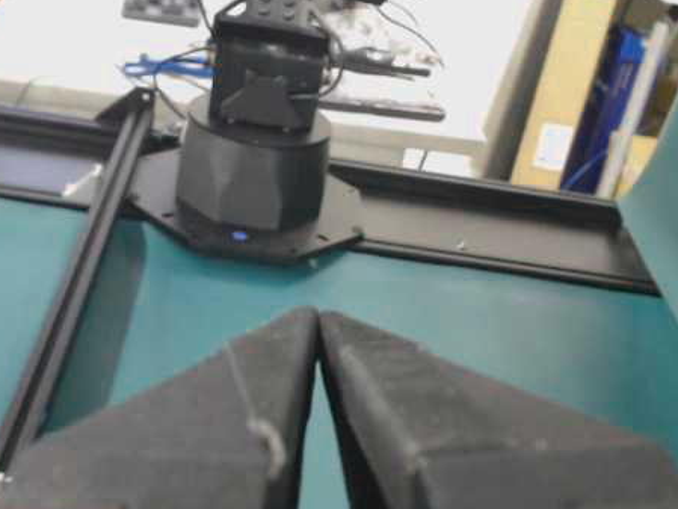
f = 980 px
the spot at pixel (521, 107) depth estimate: 277.2 centimeters.
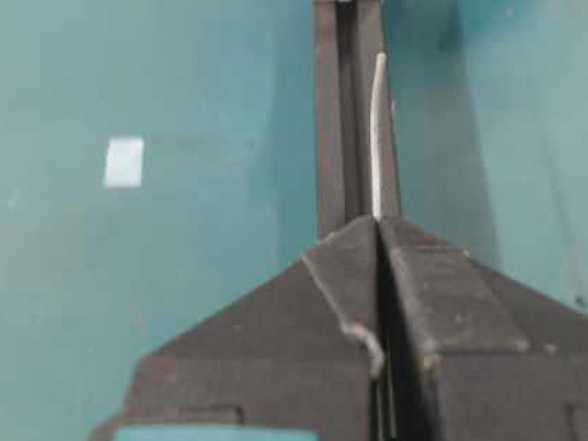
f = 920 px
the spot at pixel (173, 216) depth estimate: 26.2 centimeters.
